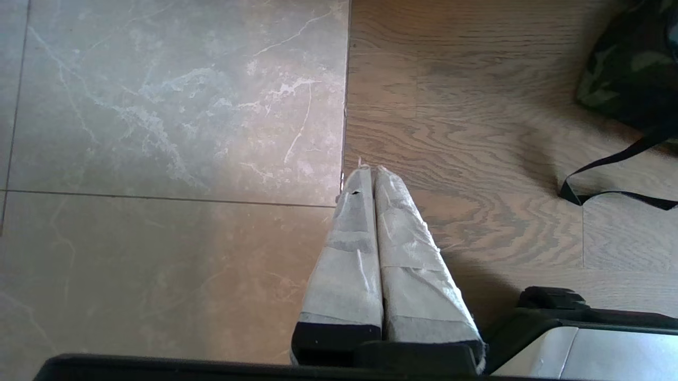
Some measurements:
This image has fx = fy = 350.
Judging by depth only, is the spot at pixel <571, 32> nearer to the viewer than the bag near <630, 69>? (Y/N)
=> N.
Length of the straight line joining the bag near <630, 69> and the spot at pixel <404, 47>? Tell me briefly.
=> They're about 361 mm apart.
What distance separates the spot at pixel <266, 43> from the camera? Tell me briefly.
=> Roughly 633 mm.
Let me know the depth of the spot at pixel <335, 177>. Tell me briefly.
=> I'd say 612 mm.
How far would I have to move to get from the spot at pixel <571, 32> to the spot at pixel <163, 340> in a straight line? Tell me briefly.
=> Straight line: 912 mm.
